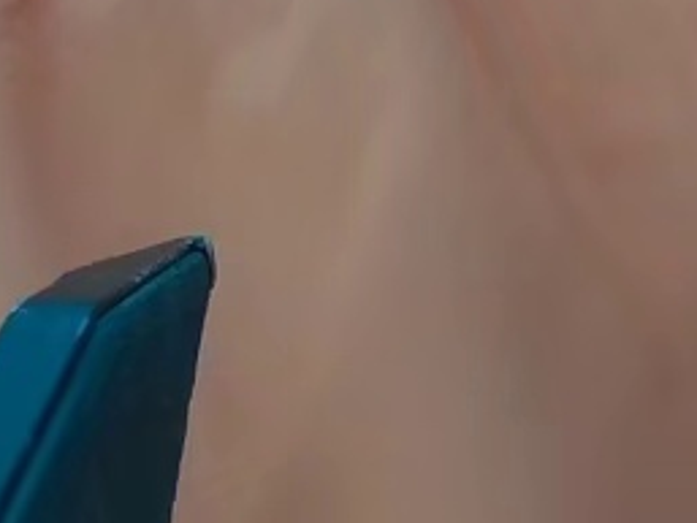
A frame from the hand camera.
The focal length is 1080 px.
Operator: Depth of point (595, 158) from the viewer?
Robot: Depth: 15.2 cm.
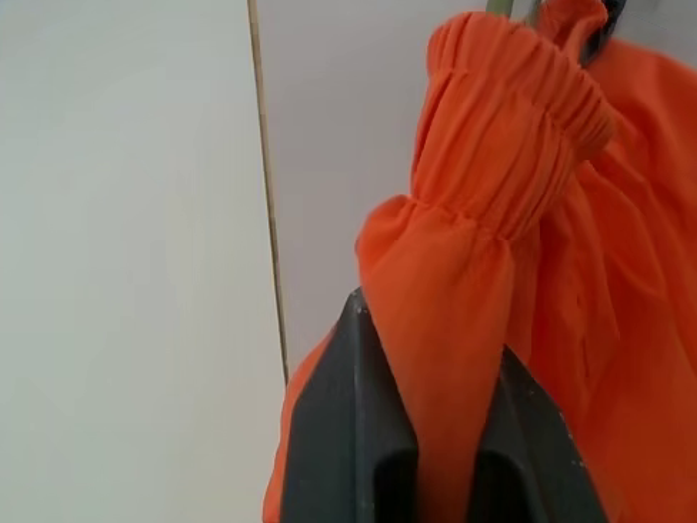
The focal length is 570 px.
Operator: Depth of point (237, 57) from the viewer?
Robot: Depth: 48.3 cm.
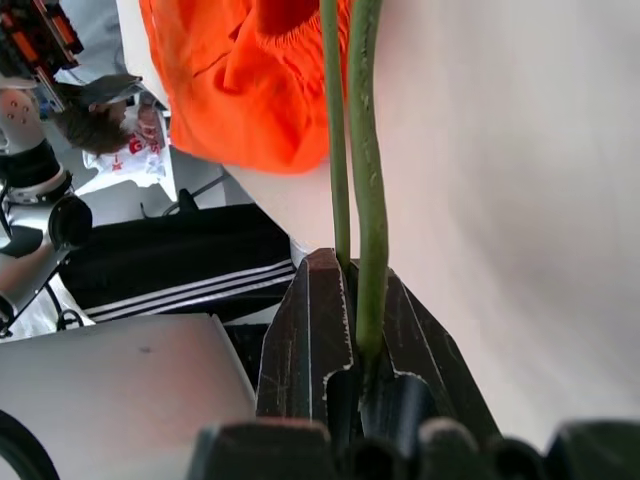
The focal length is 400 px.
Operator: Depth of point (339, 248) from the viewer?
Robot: Depth: 9.4 cm.
